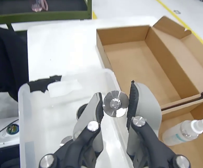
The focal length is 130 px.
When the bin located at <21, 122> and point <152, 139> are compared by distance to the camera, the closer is point <152, 139>.
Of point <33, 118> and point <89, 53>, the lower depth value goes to point <33, 118>.
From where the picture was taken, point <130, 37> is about 488 mm away.
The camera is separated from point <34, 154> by 284 mm.
